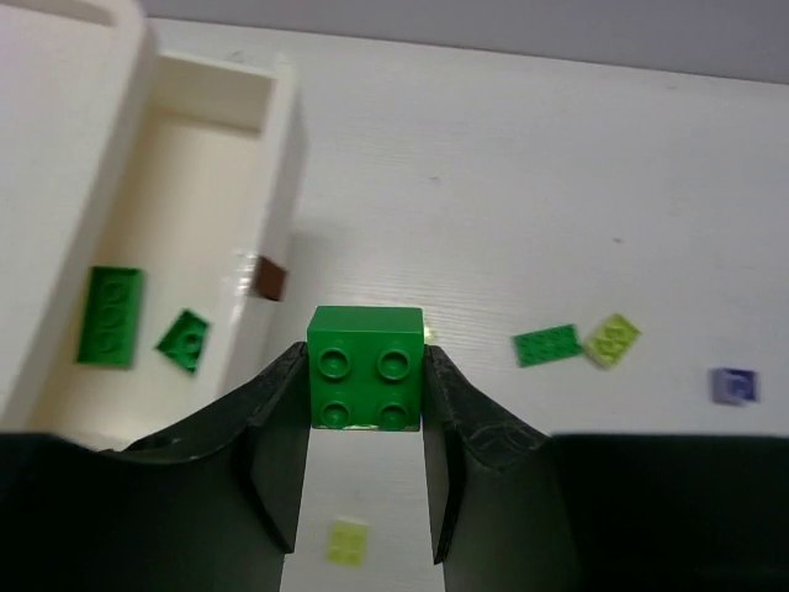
After the wrist spins the camera half a turn around its viewing axis, where would the dark green lego at (365, 350) be relative to the yellow-green lego at (607, 345): left or right? -> Right.
If the dark green lego at (365, 350) and the yellow-green lego at (607, 345) swapped places, which one would move leftward in the picture, the yellow-green lego at (607, 345) or the dark green lego at (365, 350)? -> The yellow-green lego.
